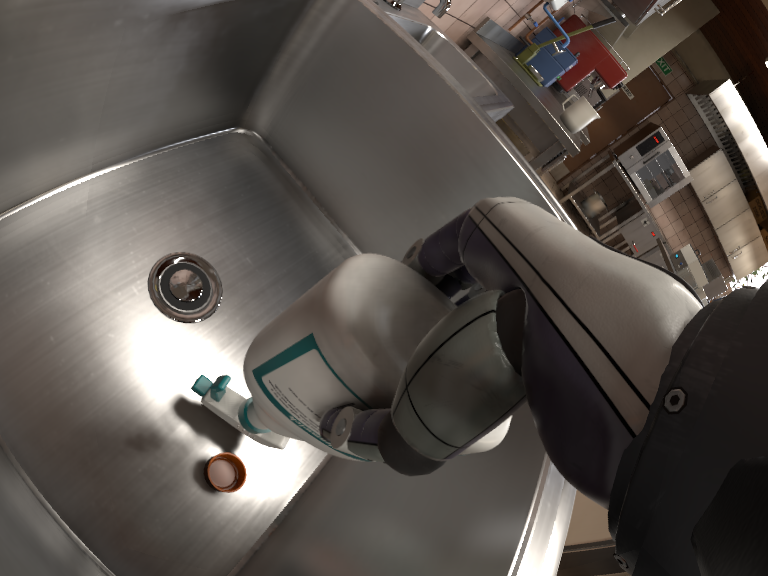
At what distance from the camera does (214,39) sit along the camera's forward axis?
35.4 centimetres

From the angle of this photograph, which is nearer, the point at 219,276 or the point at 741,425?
the point at 741,425

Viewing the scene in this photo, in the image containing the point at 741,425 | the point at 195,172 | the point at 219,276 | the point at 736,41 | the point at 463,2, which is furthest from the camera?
the point at 736,41

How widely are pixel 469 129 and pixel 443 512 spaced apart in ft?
1.37

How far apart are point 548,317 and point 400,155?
473 millimetres

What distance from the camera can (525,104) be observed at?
1.28 m

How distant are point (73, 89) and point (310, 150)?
36.4 cm

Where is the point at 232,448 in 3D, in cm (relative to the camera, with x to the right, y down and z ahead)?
(-15.5, 16.4, 34.8)

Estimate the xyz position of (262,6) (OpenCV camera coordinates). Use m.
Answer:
(-0.146, -0.339, 0.359)

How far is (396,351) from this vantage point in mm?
137

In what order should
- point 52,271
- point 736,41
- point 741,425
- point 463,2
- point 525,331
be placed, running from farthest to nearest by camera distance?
point 736,41 → point 463,2 → point 52,271 → point 525,331 → point 741,425

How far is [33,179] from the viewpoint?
0.28 meters

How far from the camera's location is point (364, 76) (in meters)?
0.47

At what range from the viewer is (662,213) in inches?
159.67

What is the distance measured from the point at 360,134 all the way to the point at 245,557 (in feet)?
1.77

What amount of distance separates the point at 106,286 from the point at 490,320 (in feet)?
1.33

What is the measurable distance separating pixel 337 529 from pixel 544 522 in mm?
174

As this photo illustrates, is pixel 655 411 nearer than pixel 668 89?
Yes

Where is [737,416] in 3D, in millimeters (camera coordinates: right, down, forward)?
(41, 15, 29)

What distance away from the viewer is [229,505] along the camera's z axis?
31.5 cm

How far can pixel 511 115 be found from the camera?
132.6 centimetres

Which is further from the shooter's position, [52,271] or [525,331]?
[52,271]

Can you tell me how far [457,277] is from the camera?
0.17 metres
